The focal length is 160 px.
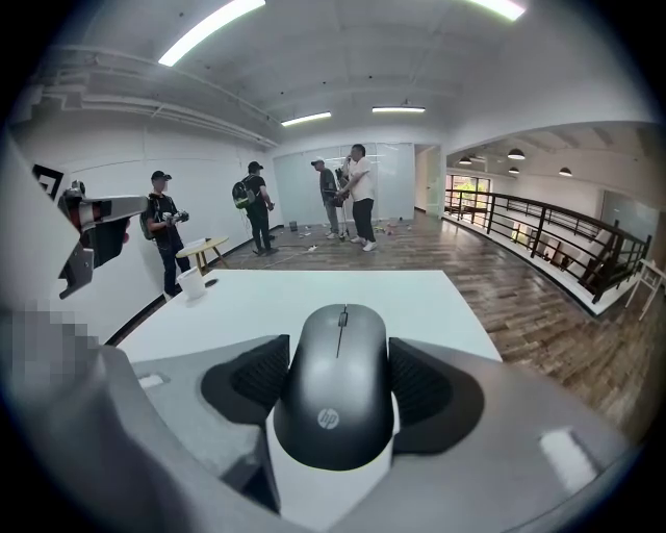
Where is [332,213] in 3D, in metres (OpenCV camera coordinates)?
(-0.069, -1.095, 2.987)

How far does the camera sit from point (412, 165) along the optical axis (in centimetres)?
352.0

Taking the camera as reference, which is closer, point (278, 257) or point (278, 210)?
point (278, 257)

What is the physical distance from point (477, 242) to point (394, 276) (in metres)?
3.16

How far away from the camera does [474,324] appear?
224mm

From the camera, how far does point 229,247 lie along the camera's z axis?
291.0 cm

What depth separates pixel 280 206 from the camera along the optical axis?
14.799 ft

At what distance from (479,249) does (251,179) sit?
377.9 cm

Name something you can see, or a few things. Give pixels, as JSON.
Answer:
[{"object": "mouse", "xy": [335, 400]}]

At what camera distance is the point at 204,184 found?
2.13 meters

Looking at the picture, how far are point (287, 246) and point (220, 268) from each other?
131.3 centimetres

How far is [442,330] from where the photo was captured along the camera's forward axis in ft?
0.76

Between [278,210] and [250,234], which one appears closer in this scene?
[250,234]

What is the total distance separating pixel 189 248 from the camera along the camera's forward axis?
115.7 cm

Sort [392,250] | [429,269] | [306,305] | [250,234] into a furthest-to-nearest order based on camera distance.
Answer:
[250,234] → [392,250] → [429,269] → [306,305]

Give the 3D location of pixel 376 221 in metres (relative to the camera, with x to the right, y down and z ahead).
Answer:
(1.126, -1.358, 4.231)

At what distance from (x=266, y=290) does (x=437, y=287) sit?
426mm

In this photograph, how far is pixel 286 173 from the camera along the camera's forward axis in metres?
4.04
